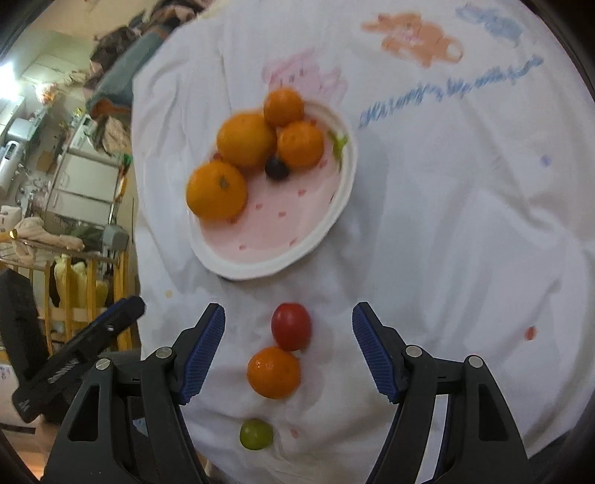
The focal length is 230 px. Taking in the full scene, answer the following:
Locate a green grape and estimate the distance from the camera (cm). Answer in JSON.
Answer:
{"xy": [256, 433], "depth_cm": 15.3}

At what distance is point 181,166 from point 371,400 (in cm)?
35.5

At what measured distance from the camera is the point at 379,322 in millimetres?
94

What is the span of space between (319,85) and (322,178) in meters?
0.12

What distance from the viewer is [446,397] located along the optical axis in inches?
4.11

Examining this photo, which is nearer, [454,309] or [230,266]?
[454,309]

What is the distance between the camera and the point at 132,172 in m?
1.82

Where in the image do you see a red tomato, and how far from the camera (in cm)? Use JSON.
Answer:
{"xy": [291, 326], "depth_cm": 16.7}

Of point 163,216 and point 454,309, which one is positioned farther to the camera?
point 163,216

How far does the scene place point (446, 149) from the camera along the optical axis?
0.446ft

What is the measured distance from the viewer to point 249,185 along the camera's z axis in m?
0.24

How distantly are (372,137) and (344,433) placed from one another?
24.0cm

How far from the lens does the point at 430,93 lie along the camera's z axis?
0.14 meters

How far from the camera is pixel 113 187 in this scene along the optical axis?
196.8 centimetres

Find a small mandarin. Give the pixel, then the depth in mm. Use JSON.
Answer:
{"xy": [274, 371], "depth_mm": 155}

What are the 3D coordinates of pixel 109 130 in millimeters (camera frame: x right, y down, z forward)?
(-651, -425, 561)

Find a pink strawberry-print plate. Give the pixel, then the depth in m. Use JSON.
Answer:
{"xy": [268, 238], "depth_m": 0.215}

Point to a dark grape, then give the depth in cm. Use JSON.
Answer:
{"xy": [277, 168], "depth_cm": 20.9}

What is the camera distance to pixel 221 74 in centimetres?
30.6

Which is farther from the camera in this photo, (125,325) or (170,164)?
(170,164)

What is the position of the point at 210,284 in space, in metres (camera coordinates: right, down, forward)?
(-0.084, 0.039, 0.236)
